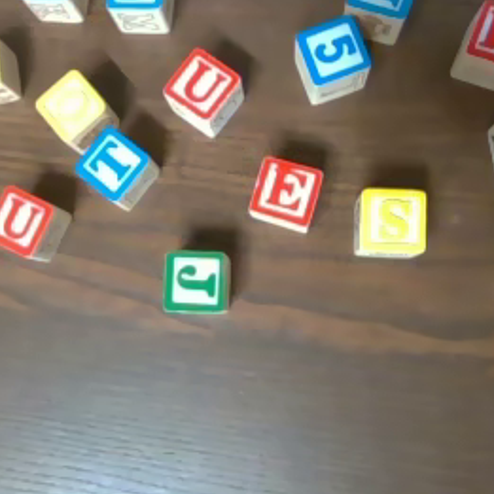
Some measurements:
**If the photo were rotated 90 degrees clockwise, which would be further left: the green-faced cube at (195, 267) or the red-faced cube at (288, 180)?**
the green-faced cube

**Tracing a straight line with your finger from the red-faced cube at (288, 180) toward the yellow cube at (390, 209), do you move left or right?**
right

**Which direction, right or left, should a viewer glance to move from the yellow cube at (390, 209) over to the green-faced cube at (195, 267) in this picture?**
left

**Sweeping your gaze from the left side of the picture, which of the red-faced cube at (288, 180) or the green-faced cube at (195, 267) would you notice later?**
the red-faced cube

